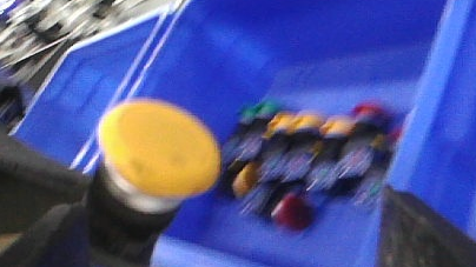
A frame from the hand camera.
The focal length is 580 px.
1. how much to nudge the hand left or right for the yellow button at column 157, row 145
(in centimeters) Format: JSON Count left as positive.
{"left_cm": 2.0}
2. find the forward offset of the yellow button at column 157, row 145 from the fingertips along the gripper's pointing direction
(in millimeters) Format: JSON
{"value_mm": 50}
